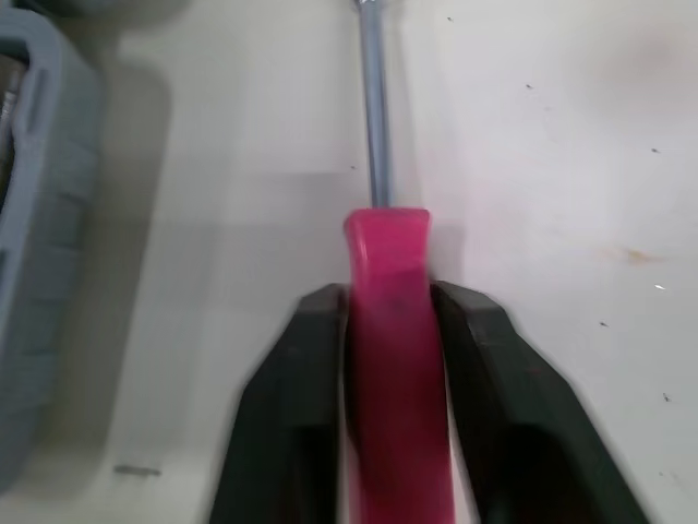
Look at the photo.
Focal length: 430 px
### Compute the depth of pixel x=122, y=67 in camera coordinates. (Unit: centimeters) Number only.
11

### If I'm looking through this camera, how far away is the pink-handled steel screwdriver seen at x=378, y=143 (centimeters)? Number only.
11

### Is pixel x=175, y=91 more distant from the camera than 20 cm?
no

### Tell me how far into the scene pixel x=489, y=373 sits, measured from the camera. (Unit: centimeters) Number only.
6

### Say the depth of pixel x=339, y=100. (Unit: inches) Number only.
4

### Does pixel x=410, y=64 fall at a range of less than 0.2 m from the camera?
yes

